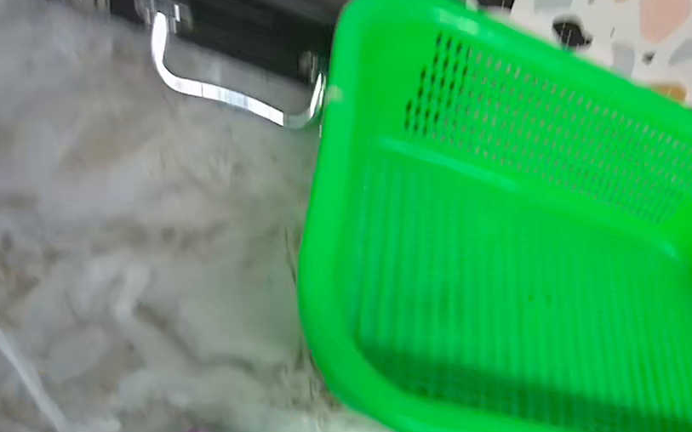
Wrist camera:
| farther of point (195,241) and point (649,22) | Point (649,22). |
| point (271,3) depth | 36.7 centimetres. |
| distance from camera to point (397,183) | 39.2 centimetres. |
| closer one (point (443,206), point (1,351)) | Point (1,351). |
| point (687,150) distance to camera | 40.4 centimetres. |
